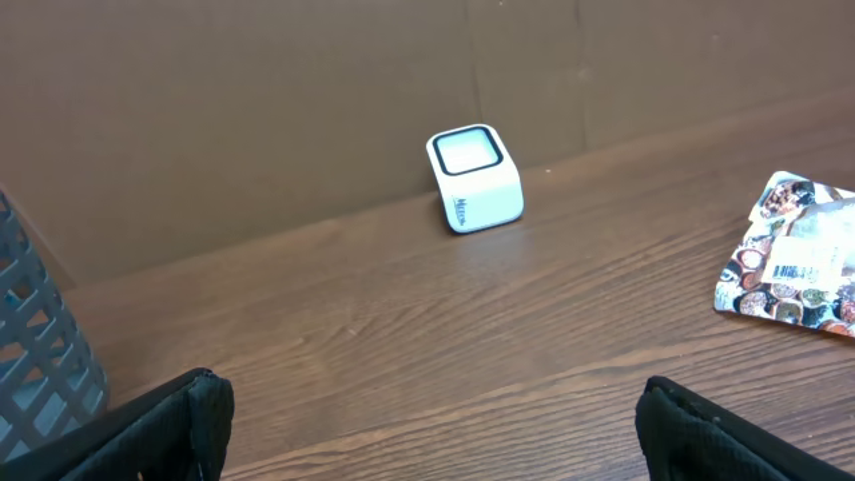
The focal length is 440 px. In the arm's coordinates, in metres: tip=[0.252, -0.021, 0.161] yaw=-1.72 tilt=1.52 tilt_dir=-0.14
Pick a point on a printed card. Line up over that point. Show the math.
Printed card: pixel (795, 254)
Going straight down, the gripper lands: below the picture
Offset right in the picture ≈ 0.242 m
Offset up in the picture ≈ 0.199 m
Picture right, in the arm's axes = (cos(yaw), sin(yaw)) = (cos(-1.72), sin(-1.72)) = (-0.149, -0.989)
Picture up, in the arm's axes = (-sin(yaw), cos(yaw)) = (0.989, -0.149)
Move = offset right · picture right + offset up · picture up = 0.242 · (-0.149, -0.989) + 0.199 · (0.989, -0.149) = (0.161, -0.269) m
Target = tip + move = (0.252, -0.021) + (0.161, -0.269) = (0.413, -0.290) m
Length of the move = √(0.161² + (-0.269)²) = 0.313 m
Lined up before the move (within 0.02 m)? 0.313 ≥ 0.02, so no
